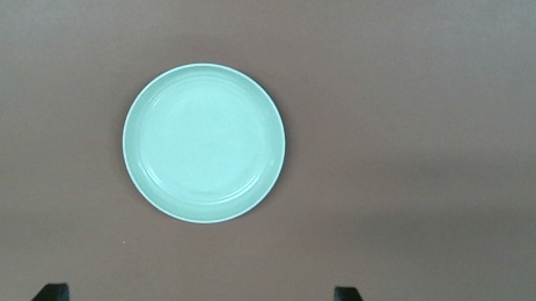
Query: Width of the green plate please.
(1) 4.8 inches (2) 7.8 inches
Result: 2
